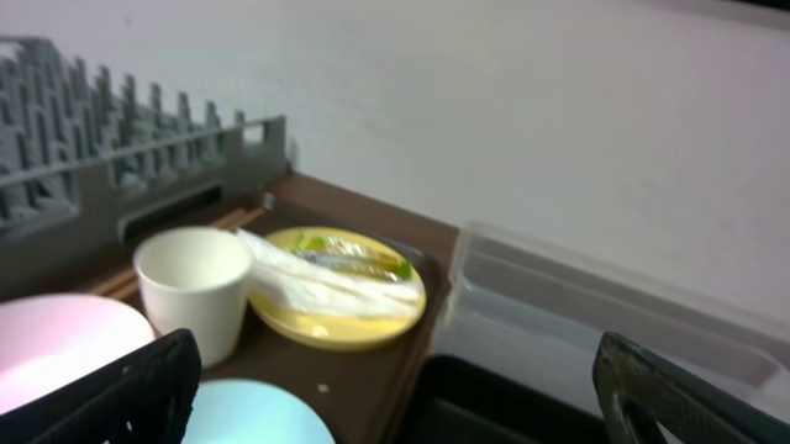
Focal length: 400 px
Question: On which side of the cup, left or right as the camera sees it, should a brace go so it doesn't tip when the gripper pulls it sideways?
Answer: Right

Question: In photo terms, if a rope tied to the cup is pulled leftwards, does the cup move away from the centre or toward the centre?
Answer: Away from the centre

Question: Which way should the wrist camera pan, left or right, to bring the light blue bowl at <245, 411> to the middle of the image?
Answer: Left

Question: In a 1x2 grid whose cells are indexed by increasing x, which cell contains the light blue bowl at <245, 411>, column 0 or column 1?
Answer: Column 0

